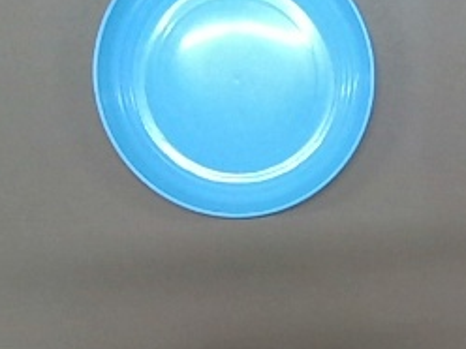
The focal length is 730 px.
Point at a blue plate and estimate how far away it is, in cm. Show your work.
Location: (232, 60)
Edges: (94, 75), (372, 75)
Apparent size = 372 - 94 = 278 px
True size ~ 19.7 cm
Depth = focal length * true size / apparent size = 730 * 19.7 / 278 = 51.7 cm
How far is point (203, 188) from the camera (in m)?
0.538
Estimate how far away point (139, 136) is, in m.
0.528
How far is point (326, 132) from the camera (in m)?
0.538
